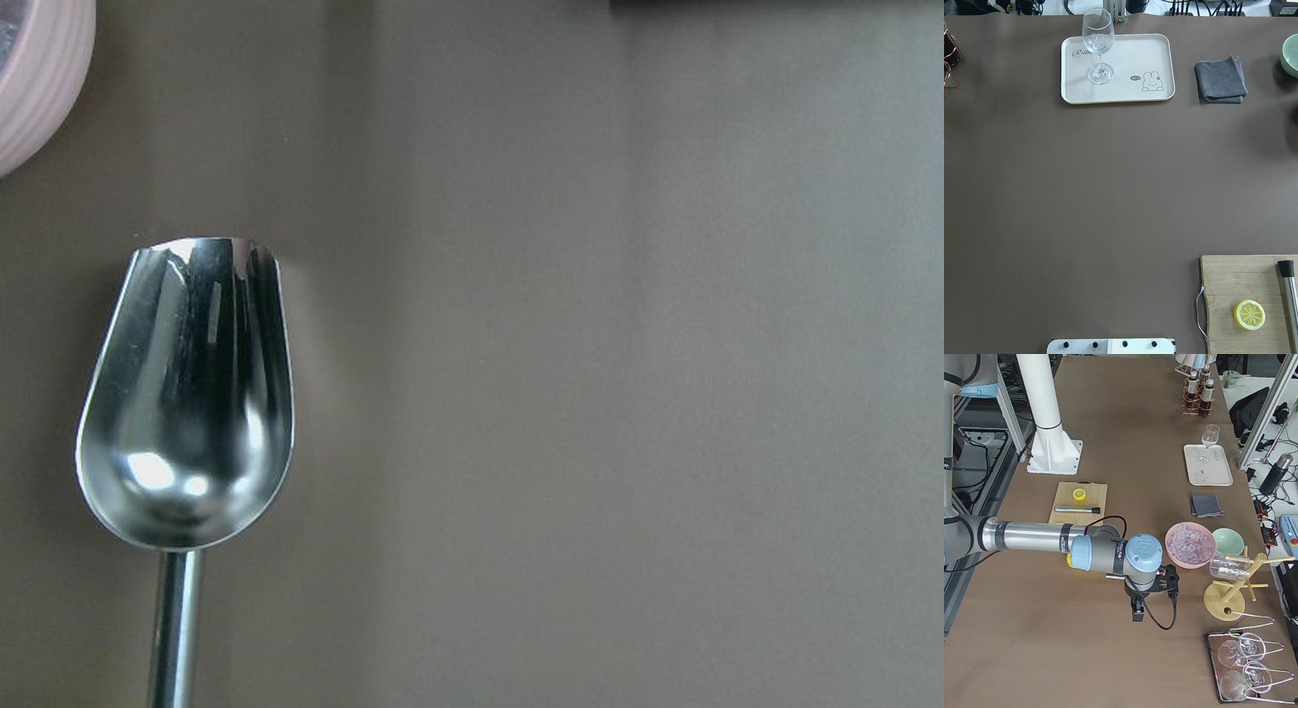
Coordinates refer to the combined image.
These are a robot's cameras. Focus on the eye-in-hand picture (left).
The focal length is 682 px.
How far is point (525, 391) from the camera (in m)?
0.340
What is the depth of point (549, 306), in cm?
33.9
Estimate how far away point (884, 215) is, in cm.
33.4
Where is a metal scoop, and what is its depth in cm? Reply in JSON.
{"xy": [183, 398], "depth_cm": 32.0}
